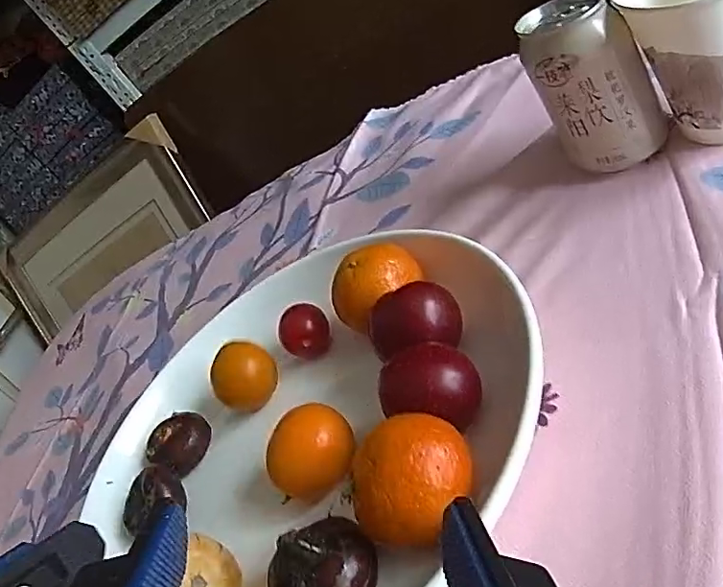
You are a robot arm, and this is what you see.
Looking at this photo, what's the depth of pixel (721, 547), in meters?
Around 0.139 meters
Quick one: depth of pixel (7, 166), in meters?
Around 1.347 meters
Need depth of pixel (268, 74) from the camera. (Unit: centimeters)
Around 108.0 centimeters
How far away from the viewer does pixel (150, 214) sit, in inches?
Around 47.9 inches
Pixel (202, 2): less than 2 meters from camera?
Yes
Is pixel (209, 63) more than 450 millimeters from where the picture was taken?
Yes
